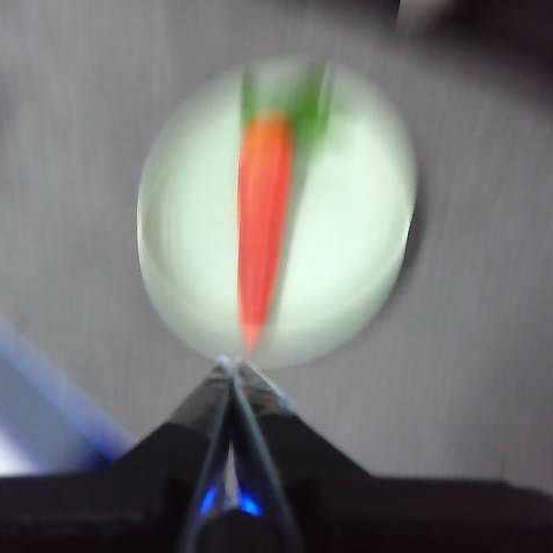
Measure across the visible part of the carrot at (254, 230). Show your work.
Actual size ≈ 3.2 cm
Edges: (239, 229), (283, 234)
Size in pixels = sqrt((283 - 239)^2 + (234 - 229)^2) = 44 px
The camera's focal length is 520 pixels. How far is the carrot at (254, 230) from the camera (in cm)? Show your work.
Distance from the camera = focal length * actual size / size in pixels = 520 * 3.2 / 44 = 37.8 cm
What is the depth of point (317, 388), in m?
0.35
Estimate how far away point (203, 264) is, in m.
0.40
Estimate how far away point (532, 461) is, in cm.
30.7
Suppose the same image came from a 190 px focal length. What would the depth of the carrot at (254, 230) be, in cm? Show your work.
Distance from the camera = focal length * actual size / size in pixels = 190 * 3.2 / 44 = 13.8 cm
